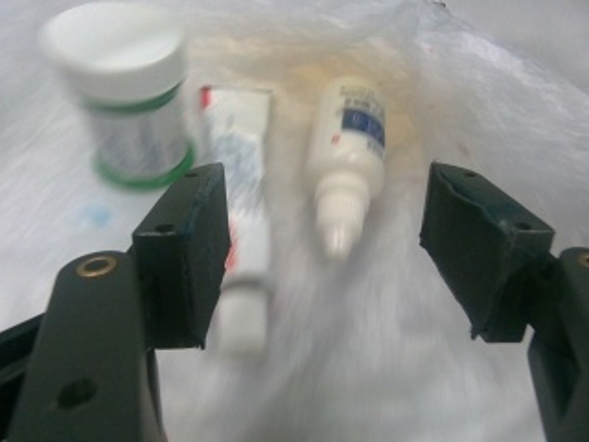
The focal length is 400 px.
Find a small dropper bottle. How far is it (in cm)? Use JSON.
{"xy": [345, 146], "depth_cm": 15.6}
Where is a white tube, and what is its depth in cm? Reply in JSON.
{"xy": [238, 174], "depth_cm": 14.9}
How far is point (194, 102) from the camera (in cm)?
18.6
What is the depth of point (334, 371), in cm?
12.5
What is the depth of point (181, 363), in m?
0.12
